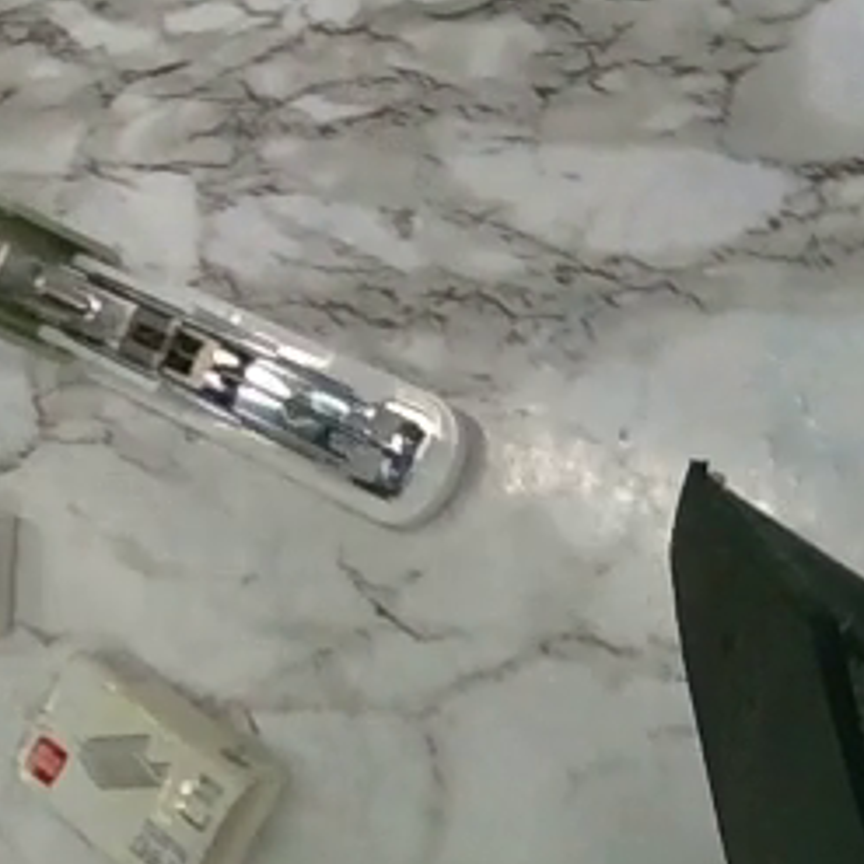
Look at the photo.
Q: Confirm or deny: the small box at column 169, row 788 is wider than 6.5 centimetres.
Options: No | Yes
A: No
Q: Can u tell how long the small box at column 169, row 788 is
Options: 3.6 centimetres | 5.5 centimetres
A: 5.5 centimetres
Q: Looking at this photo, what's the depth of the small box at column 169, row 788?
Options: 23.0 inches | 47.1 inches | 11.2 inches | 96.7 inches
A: 11.2 inches
